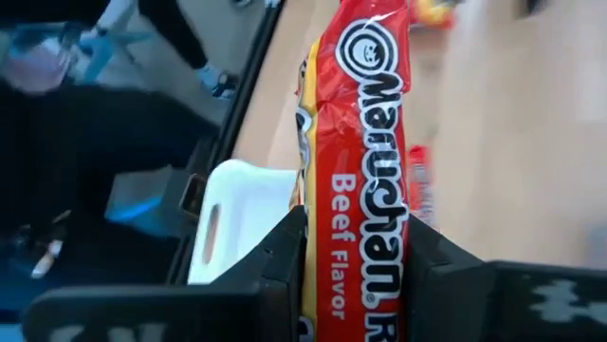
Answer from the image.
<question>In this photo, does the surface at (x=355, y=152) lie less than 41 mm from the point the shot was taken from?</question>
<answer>No.</answer>
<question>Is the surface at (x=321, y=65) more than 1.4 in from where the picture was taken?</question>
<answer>Yes.</answer>
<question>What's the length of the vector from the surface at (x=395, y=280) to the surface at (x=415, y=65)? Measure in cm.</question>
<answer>Approximately 37.4 cm.</answer>
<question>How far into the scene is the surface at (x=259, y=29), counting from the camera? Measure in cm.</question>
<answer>Approximately 45.3 cm.</answer>
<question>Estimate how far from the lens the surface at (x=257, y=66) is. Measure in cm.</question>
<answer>Approximately 43.2 cm.</answer>
